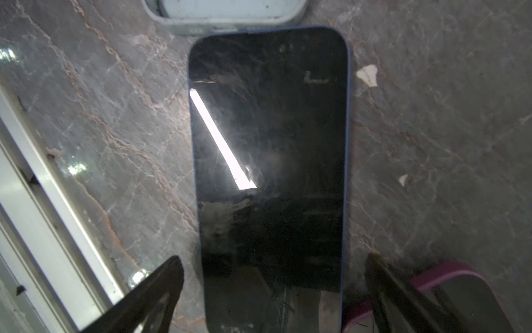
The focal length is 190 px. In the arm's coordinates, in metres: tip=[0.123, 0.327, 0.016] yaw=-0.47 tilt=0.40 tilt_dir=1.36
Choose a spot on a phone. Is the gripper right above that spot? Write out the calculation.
Phone: at (268, 81)
Spot straight below the gripper: (271, 265)
Gap right in the picture ~ -0.001 m
Gap up in the picture ~ 0.083 m
Picture right, in the arm's axes = (cos(yaw), sin(yaw)) = (cos(-0.47), sin(-0.47)) = (0.892, -0.453)
Picture up, in the arm's axes = (-sin(yaw), cos(yaw)) = (0.453, 0.892)
Move = gap right * picture right + gap up * picture up = -0.001 * (0.892, -0.453) + 0.083 * (0.453, 0.892) = (0.037, 0.074) m
Target = tip + move = (0.123, 0.327) + (0.037, 0.074) = (0.160, 0.401) m
Length of the move = sqrt(0.037**2 + 0.074**2) = 0.083 m
Lined up (within 0.02 m)? 0.083 >= 0.02, so no
